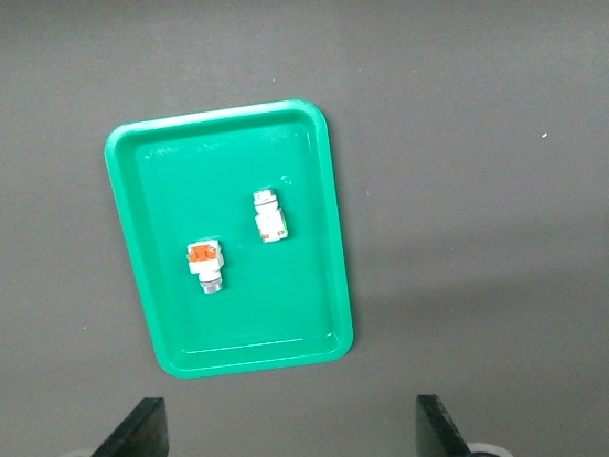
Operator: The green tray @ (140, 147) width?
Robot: I'd say 26.4 centimetres.
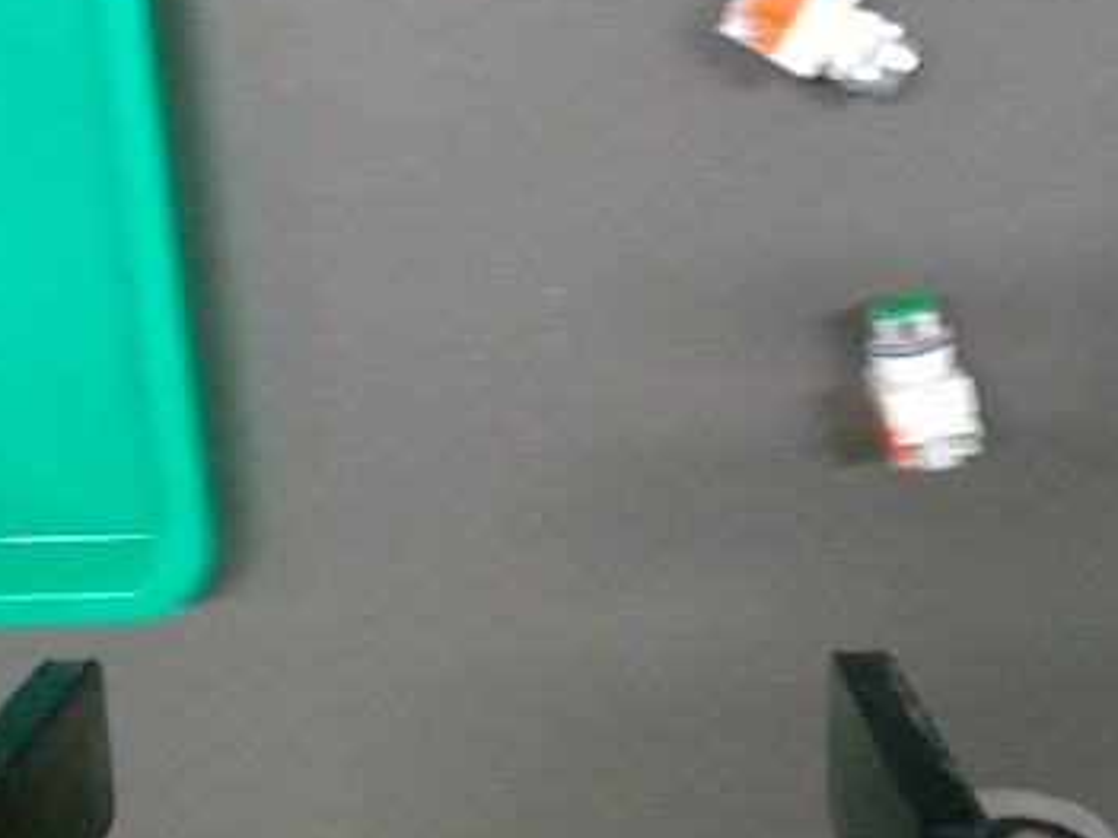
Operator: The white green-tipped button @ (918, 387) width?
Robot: I'd say 3.7 centimetres.
